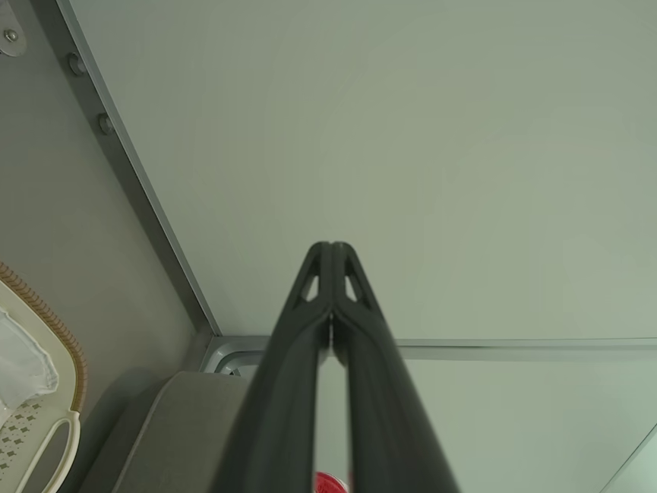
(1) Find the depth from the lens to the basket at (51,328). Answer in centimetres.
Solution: 38.4
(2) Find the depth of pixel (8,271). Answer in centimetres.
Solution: 33.7
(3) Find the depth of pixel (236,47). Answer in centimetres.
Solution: 50.2
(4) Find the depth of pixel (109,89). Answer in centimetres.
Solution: 55.7
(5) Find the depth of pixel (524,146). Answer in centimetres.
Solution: 53.3
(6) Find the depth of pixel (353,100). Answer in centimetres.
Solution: 53.0
